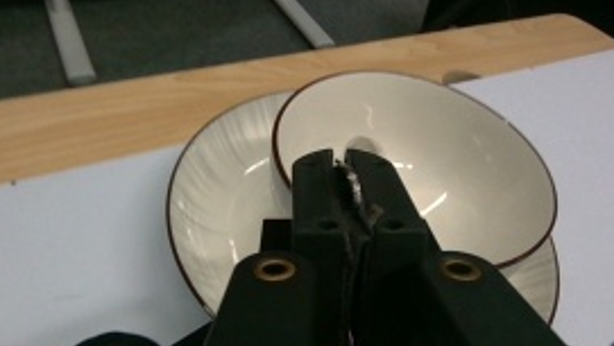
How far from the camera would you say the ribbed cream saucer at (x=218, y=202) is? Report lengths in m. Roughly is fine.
0.24 m
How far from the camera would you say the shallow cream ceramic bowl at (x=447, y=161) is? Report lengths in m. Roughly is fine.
0.23 m
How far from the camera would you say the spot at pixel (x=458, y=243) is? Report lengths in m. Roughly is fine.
0.22 m
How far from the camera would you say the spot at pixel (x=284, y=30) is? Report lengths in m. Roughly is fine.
1.63 m
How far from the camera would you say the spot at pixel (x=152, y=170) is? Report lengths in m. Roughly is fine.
0.26 m
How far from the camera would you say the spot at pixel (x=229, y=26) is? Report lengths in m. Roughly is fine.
1.60 m
